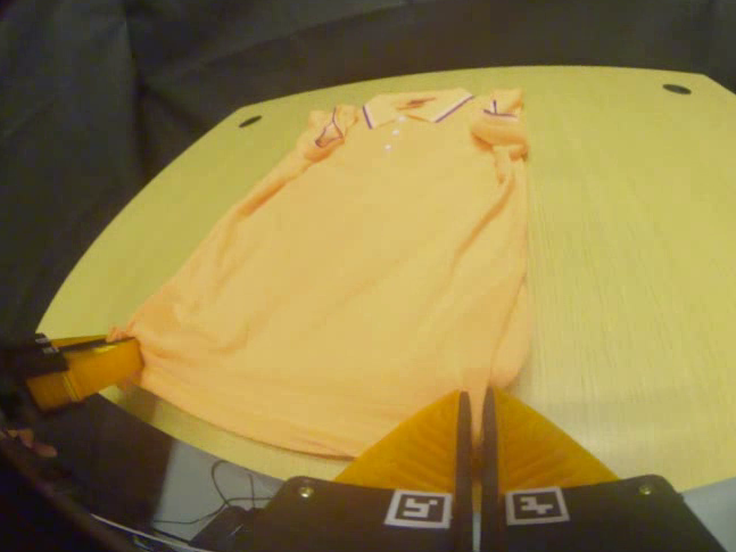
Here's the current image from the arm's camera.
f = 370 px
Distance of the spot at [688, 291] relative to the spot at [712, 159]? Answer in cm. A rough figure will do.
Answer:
about 23 cm
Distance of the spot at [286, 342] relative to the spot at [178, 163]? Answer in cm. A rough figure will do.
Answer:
about 63 cm
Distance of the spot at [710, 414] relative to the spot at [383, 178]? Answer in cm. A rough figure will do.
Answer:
about 37 cm
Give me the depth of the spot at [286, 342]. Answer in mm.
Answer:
about 259 mm
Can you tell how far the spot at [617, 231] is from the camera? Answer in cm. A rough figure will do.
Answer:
about 24 cm
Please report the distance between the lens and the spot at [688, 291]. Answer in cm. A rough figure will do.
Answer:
about 18 cm
